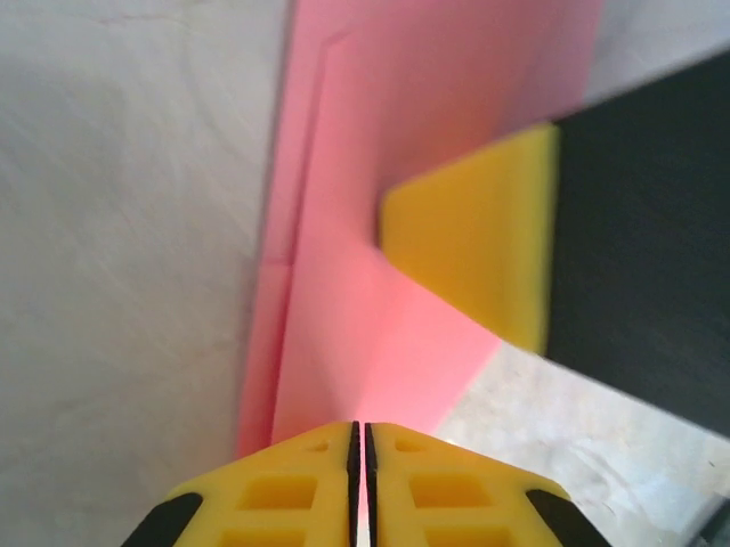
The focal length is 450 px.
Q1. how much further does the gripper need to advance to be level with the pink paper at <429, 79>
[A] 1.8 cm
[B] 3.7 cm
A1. B

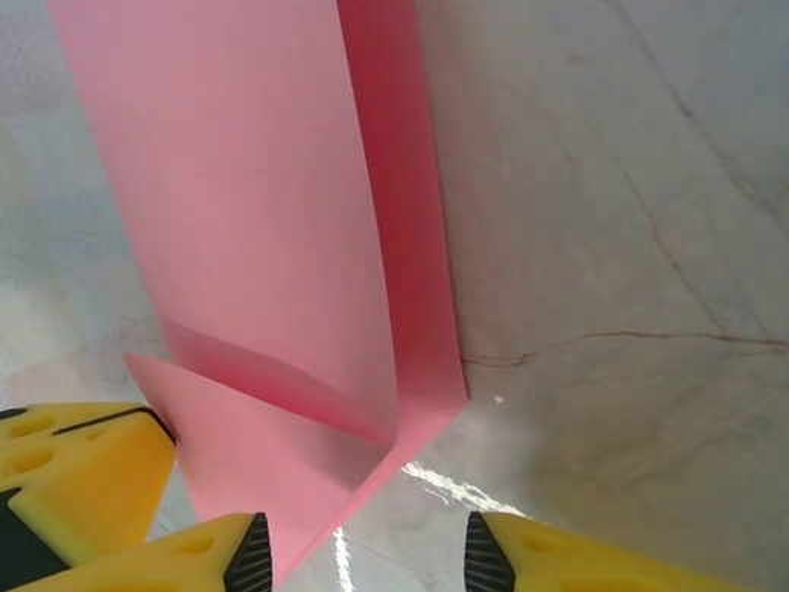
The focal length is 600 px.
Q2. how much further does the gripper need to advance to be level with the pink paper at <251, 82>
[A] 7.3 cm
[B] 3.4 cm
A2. B

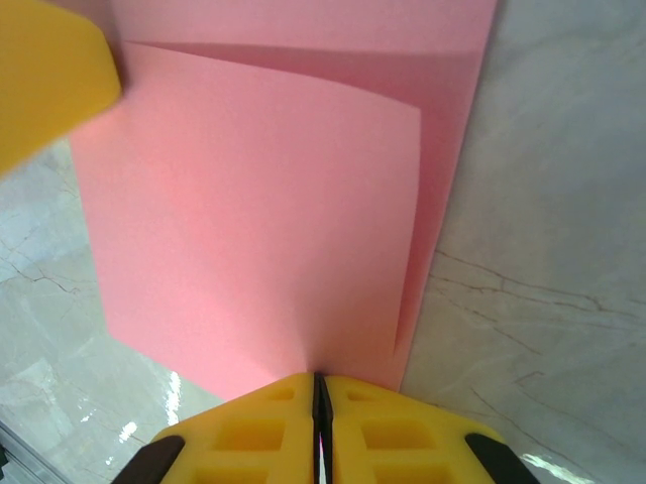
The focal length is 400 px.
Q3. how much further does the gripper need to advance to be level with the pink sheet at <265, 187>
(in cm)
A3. 0.6 cm

